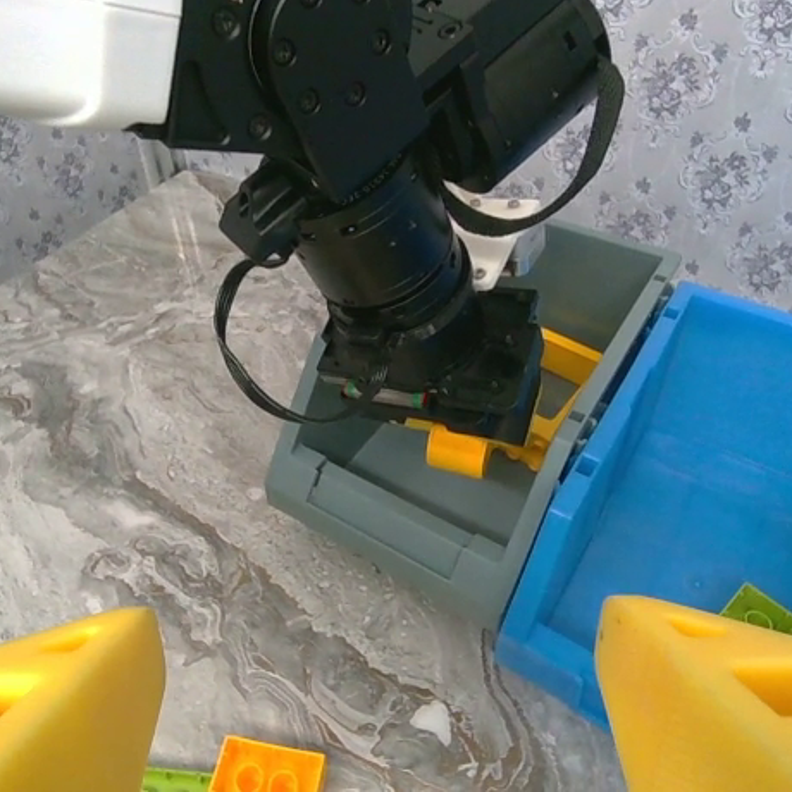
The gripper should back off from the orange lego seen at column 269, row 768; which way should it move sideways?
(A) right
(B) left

(A)

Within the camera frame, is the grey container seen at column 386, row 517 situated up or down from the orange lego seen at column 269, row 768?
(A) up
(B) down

(A)

